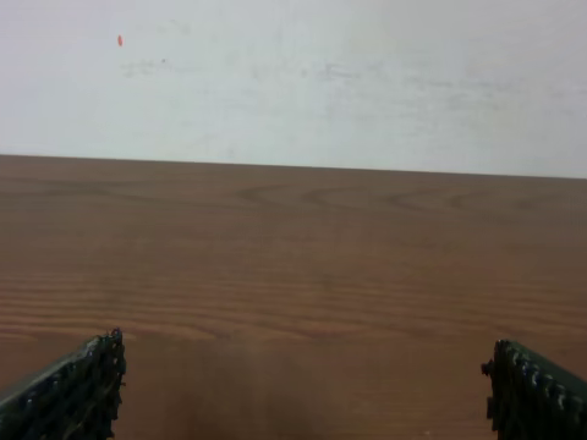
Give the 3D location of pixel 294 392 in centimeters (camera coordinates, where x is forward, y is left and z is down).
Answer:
(27.9, -0.1, 12.2)

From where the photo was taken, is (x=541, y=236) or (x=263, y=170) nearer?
(x=541, y=236)

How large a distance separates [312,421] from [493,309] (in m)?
0.210

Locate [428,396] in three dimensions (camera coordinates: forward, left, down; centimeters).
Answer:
(28.1, -9.8, 12.8)

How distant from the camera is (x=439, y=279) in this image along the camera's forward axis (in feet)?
1.306

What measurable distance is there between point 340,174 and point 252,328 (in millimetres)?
335

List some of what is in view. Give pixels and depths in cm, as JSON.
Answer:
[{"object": "pale wall", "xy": [312, 73], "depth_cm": 55.3}]

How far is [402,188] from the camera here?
1.891 feet

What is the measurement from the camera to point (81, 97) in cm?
55.2

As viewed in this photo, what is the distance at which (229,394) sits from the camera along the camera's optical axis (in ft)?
0.906

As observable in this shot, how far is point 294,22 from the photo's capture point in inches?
20.43

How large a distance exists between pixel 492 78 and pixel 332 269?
0.403m

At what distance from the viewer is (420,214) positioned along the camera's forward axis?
513mm

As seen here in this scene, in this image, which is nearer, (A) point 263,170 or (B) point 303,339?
(B) point 303,339

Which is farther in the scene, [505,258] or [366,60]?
[366,60]

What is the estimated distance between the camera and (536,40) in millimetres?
549

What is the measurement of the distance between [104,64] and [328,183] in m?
0.338

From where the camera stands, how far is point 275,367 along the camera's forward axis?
297mm
